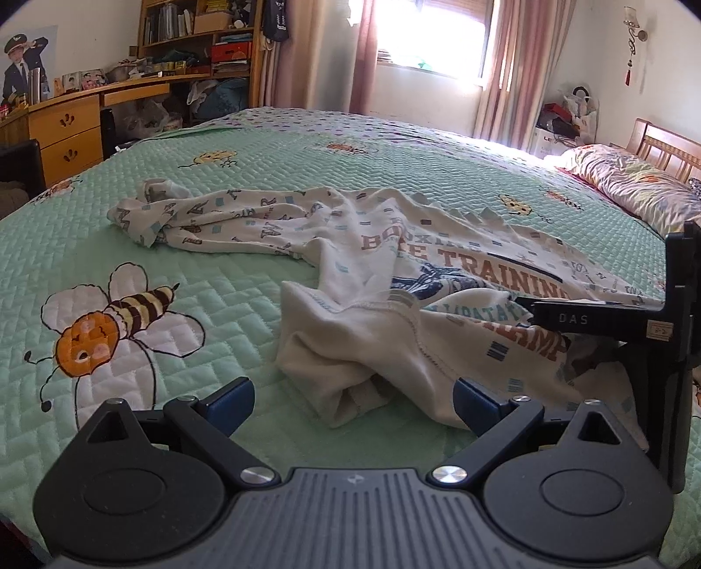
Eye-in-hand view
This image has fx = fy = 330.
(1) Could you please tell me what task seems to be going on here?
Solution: A gripper seems to be handling a long-sleeved garment on a bed, perhaps to fold or straighten it.
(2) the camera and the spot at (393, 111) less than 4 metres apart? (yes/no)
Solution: yes
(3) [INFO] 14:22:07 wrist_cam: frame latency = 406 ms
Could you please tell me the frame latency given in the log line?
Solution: 406 ms
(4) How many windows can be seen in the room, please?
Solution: One window
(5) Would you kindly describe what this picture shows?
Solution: A crumpled white printed garment lies on a green quilt decorated with bees, with black gripper parts in the foreground and a desk, shelves and a curtained window behind.
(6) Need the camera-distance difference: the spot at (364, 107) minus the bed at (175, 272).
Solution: 1.799 metres, approximately.
